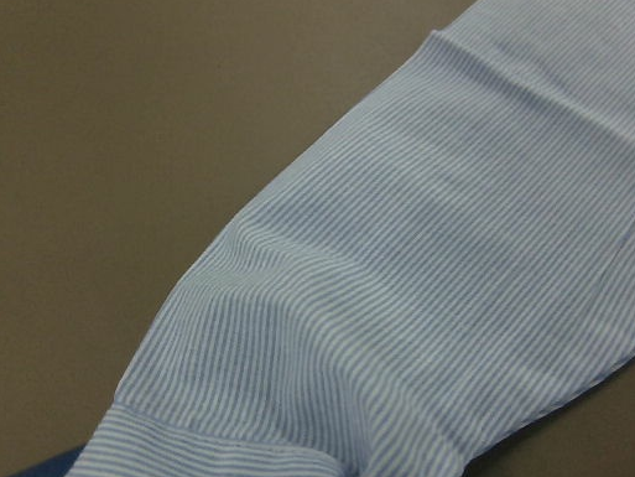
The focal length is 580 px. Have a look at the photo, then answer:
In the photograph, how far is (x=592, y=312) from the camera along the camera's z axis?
227 mm

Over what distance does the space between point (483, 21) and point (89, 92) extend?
0.207 m

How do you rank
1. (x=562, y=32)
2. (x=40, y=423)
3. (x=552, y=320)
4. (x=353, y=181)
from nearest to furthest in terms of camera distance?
(x=40, y=423)
(x=552, y=320)
(x=353, y=181)
(x=562, y=32)

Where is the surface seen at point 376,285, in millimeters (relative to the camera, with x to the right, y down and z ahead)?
(23, 19, 226)

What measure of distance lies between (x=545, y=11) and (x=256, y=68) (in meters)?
0.162

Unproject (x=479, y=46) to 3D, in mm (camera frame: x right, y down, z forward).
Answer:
(84, -100, 303)

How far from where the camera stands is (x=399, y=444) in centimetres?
17.1

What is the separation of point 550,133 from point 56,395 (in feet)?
0.790

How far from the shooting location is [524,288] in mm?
231

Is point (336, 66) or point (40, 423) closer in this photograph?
point (40, 423)

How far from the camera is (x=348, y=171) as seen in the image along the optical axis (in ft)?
0.843

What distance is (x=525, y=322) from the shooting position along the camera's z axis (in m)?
0.222

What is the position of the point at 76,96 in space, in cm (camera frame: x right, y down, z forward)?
(-11.4, -6.7, 27.4)

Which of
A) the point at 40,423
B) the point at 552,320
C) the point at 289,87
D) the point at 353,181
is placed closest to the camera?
the point at 40,423

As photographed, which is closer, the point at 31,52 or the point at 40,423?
the point at 40,423

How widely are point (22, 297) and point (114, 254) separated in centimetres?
3.7

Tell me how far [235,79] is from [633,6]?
227 mm

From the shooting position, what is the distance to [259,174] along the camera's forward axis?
0.255m

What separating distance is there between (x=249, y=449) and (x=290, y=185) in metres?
0.113

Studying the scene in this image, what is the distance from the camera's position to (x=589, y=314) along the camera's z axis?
0.227m

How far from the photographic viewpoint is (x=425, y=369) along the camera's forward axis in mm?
208

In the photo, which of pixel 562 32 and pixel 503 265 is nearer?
pixel 503 265

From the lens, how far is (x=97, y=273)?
0.744 feet
